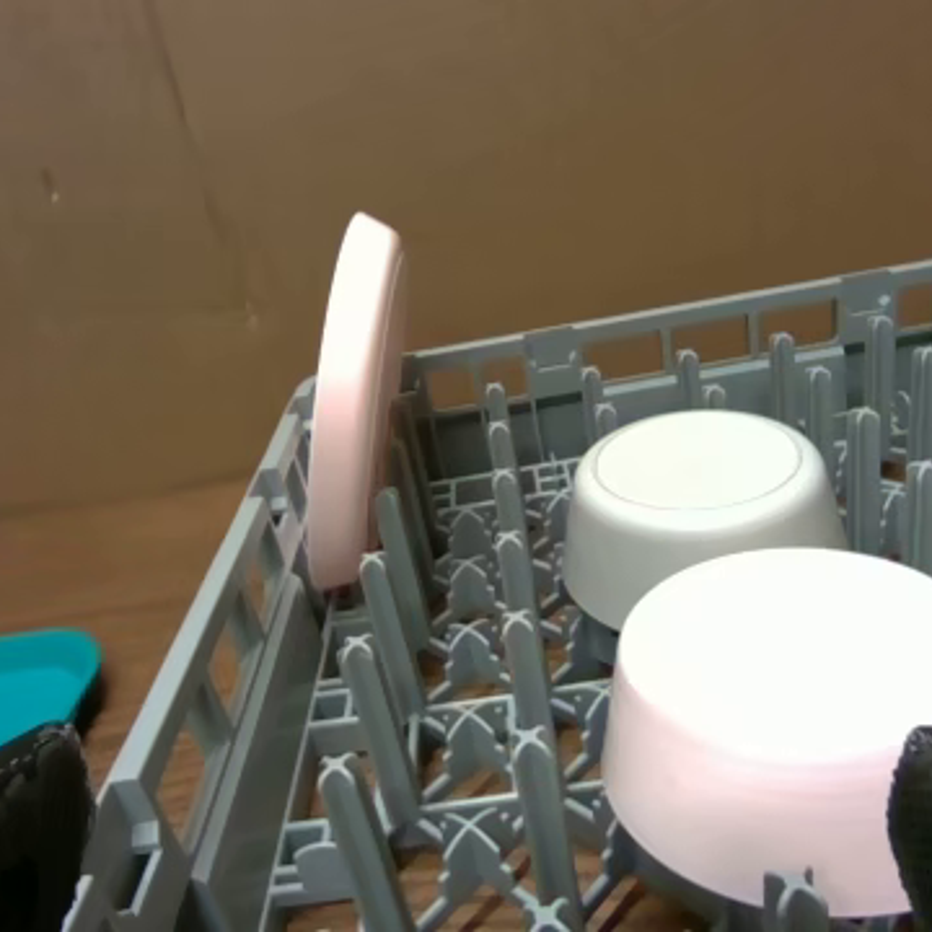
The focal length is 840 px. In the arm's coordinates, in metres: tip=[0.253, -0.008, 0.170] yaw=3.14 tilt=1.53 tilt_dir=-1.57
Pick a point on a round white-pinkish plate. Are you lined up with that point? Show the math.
Round white-pinkish plate: at (358, 363)
Where the gripper would land if it went straight down: below the picture
Gap right in the picture ≈ -0.058 m
Gap up in the picture ≈ 0.246 m
Picture right, in the arm's axes = (cos(yaw), sin(yaw)) = (cos(3.14), sin(3.14)) = (-1.000, 0.002)
Picture up, in the arm's axes = (-sin(yaw), cos(yaw)) = (-0.002, -1.000)
Move = gap right × picture right + gap up × picture up = -0.058 × (-1.000, 0.002) + 0.246 × (-0.002, -1.000) = (0.058, -0.246) m
Goal = tip + move = (0.253, -0.008) + (0.058, -0.246) = (0.311, -0.254) m
Length of the move = √(0.058² + (-0.246)²) = 0.253 m
Lined up (within 0.02 m)? 0.253 ≥ 0.02, so no
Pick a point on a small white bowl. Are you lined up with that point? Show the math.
Small white bowl: at (801, 651)
Where the gripper would land if it went straight down: below the picture
Gap right in the picture ≈ 0.070 m
Gap up in the picture ≈ 0.108 m
Picture right, in the arm's axes = (cos(yaw), sin(yaw)) = (cos(3.14), sin(3.14)) = (-1.000, 0.002)
Picture up, in the arm's axes = (-sin(yaw), cos(yaw)) = (-0.002, -1.000)
Move = gap right × picture right + gap up × picture up = 0.070 × (-1.000, 0.002) + 0.108 × (-0.002, -1.000) = (-0.070, -0.108) m
Goal = tip + move = (0.253, -0.008) + (-0.070, -0.108) = (0.183, -0.116) m
Length of the move = √((-0.070)² + (-0.108)²) = 0.129 m
Lined up (within 0.02 m)? 0.129 ≥ 0.02, so no
